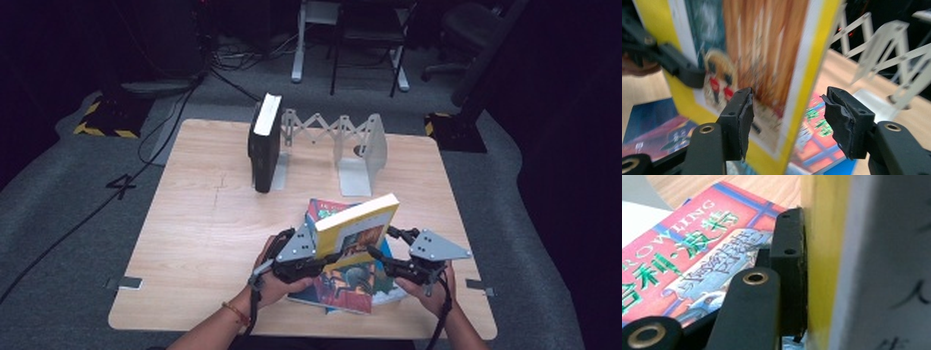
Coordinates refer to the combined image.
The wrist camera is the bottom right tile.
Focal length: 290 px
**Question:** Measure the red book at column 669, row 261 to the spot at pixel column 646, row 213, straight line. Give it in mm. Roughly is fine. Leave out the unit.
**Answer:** 171

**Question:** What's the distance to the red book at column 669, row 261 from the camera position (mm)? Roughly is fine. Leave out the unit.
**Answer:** 206

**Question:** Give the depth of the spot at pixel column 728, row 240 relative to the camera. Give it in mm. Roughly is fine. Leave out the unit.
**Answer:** 218

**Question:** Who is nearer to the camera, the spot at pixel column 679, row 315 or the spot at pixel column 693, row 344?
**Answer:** spot at pixel column 693, row 344

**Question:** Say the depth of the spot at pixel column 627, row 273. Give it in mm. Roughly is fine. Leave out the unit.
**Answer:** 202

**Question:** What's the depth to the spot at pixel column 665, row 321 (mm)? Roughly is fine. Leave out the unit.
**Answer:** 68

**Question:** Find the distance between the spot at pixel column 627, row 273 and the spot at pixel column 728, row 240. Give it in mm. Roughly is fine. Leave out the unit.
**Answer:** 68

